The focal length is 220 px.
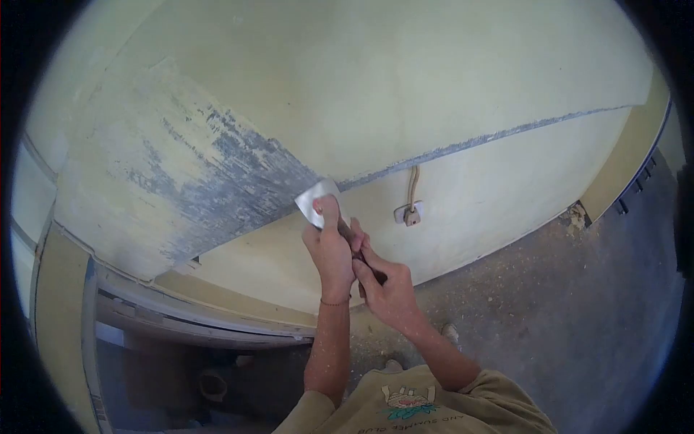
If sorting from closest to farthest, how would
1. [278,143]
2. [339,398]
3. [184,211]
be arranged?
[278,143] < [184,211] < [339,398]

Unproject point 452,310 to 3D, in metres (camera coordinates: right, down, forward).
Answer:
(0.653, 0.590, 1.270)

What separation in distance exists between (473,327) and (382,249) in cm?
100.6

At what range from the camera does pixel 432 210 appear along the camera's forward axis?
59.5 centimetres

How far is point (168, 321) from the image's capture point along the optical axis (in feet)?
1.677

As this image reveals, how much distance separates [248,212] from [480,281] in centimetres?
147.6

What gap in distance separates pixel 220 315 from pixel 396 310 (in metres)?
0.739

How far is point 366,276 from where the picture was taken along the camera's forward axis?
0.291 m

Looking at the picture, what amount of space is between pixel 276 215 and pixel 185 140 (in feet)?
0.592

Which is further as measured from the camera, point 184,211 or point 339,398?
point 339,398

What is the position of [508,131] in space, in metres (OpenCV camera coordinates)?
(0.263, -0.150, 0.285)

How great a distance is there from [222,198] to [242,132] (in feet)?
0.369

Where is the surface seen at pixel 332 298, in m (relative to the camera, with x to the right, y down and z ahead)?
(-0.027, 0.103, 0.281)

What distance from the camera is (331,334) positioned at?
29.1cm

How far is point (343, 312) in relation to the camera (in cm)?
29.8

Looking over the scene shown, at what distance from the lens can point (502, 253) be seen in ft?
4.322

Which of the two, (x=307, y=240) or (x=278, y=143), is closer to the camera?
(x=278, y=143)

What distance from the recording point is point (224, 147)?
20.7 cm

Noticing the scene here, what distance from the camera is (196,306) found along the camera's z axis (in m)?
0.586

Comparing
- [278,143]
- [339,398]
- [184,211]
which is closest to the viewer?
[278,143]

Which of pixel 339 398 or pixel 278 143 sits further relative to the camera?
pixel 339 398

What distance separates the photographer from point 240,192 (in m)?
0.270

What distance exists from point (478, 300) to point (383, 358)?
74.5 centimetres
